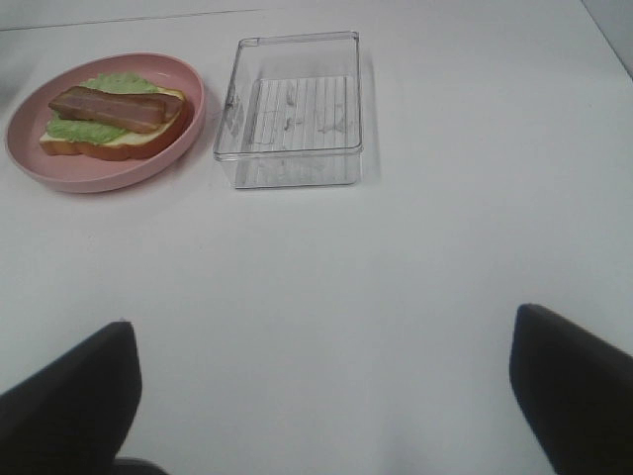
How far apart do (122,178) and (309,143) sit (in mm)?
181

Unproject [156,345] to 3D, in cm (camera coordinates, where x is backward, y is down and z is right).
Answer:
(-37.2, 9.4, -12.0)

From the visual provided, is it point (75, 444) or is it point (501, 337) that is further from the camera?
point (501, 337)

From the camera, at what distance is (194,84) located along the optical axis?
1.785 feet

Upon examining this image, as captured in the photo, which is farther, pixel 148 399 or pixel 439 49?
pixel 439 49

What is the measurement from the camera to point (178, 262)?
41.9 centimetres

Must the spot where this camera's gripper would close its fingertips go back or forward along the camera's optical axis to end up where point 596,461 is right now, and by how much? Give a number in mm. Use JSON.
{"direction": "back", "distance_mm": 31}

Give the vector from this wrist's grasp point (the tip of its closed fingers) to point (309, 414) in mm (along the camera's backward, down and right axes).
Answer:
(-208, 97, -5)

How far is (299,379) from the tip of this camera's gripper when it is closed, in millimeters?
238

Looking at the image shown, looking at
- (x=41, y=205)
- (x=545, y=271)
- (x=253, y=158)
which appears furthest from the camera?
(x=41, y=205)

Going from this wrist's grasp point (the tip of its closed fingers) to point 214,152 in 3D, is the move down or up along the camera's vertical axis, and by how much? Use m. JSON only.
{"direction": "up", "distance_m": 0.091}

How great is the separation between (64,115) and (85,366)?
49.3cm

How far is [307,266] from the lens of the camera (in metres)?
0.404

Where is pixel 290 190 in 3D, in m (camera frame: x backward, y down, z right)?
(-0.460, -0.028, -0.025)

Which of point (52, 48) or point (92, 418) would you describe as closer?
point (92, 418)

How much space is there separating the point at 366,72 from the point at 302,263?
265 millimetres

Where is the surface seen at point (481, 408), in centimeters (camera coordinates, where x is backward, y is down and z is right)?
(-32.1, 12.1, 10.6)

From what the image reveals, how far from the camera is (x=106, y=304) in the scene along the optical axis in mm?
400

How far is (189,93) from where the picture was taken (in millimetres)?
549

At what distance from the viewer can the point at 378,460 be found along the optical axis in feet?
1.006

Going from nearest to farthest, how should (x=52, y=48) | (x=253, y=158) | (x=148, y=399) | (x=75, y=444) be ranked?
(x=75, y=444), (x=148, y=399), (x=253, y=158), (x=52, y=48)

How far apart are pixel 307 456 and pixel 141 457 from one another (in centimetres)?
10.7

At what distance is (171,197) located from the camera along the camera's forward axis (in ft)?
1.542

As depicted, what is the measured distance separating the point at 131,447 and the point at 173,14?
56.5cm

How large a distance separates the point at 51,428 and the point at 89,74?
0.577 meters

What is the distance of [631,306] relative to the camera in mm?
354

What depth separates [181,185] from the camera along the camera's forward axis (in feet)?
1.569
